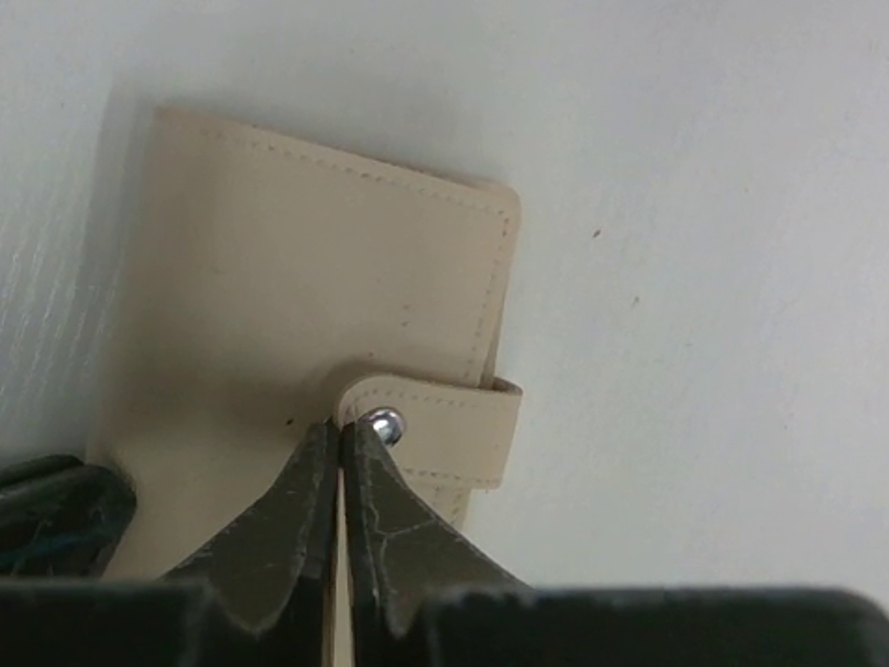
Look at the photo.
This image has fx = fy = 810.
the tan-beige card holder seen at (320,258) approach depth from the gripper tips: 1 inch
